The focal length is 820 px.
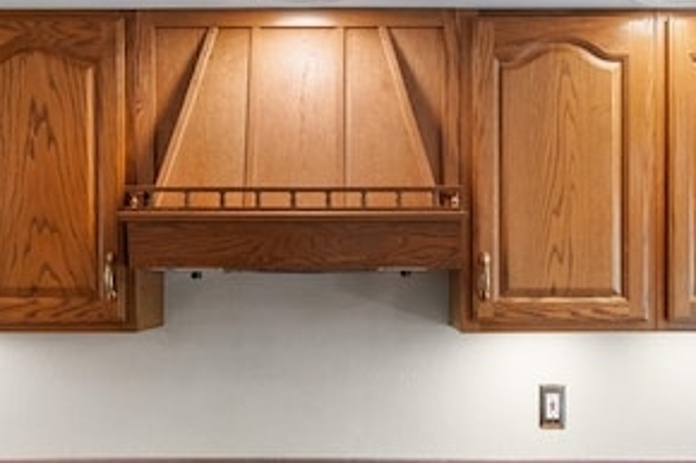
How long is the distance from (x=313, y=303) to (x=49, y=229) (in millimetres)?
679

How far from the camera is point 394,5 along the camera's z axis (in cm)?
189

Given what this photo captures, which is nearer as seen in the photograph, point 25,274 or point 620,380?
point 25,274

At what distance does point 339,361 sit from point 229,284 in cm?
35

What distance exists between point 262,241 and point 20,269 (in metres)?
0.57

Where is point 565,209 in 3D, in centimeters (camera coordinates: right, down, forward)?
(48, -4, 186)

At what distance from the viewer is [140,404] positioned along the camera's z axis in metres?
2.06

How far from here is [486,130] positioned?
1.86 metres

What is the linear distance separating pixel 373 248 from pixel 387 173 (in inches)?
7.0

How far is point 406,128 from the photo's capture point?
70.9 inches

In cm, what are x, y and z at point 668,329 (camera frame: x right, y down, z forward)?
(71, 22, 186)

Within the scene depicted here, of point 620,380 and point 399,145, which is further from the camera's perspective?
point 620,380

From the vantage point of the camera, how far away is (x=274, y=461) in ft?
6.72

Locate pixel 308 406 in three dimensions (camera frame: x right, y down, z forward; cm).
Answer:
(-10, 45, 208)

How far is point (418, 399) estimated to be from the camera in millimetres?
2091

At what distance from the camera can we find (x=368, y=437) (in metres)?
2.08

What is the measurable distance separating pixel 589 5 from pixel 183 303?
1.19m

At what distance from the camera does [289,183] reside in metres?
1.76

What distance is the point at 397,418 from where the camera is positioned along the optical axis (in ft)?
6.84

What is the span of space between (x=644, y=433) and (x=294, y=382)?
90 centimetres
